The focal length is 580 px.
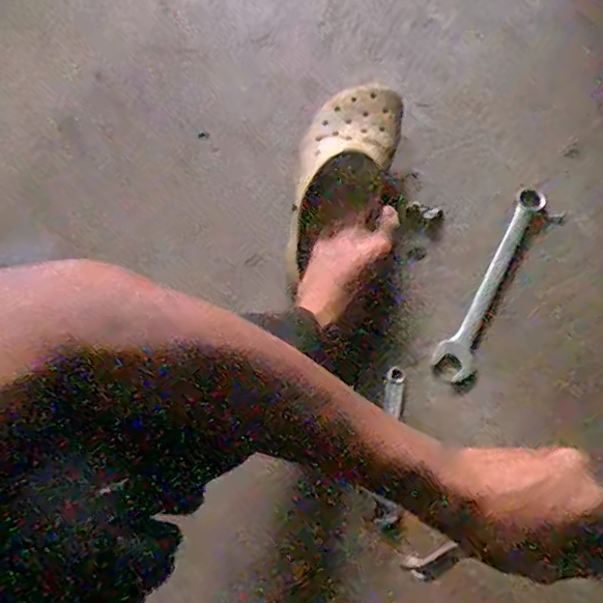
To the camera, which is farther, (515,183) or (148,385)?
(515,183)

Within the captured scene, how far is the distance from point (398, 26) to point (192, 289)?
1.692 feet

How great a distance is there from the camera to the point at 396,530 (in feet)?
0.992

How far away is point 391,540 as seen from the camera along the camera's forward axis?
303 mm

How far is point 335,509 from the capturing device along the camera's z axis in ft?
0.969

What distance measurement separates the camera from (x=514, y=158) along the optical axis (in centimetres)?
78.1

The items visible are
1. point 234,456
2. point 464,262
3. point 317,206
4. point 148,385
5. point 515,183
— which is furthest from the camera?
point 515,183

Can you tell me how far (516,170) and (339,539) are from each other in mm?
619

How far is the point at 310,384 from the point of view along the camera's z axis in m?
0.279

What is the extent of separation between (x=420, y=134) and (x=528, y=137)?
14.5 cm

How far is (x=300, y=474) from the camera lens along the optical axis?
287 millimetres

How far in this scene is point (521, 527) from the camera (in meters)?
0.300

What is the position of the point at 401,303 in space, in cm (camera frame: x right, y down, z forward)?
(10.7, 0.2, 62.6)

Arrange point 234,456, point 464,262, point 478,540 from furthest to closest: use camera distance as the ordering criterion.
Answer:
point 464,262 > point 478,540 > point 234,456

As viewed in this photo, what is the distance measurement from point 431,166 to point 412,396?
325mm

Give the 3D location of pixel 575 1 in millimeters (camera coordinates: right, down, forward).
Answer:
(367, -402, 781)

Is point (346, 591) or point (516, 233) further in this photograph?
point (516, 233)

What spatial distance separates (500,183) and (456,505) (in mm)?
562

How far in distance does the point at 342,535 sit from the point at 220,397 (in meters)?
0.104

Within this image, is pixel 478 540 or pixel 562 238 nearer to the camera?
pixel 478 540

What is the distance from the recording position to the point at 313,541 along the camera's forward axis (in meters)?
0.293

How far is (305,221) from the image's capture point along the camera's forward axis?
2.074 ft

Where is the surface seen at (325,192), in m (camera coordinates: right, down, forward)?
(0.026, -0.117, 0.622)
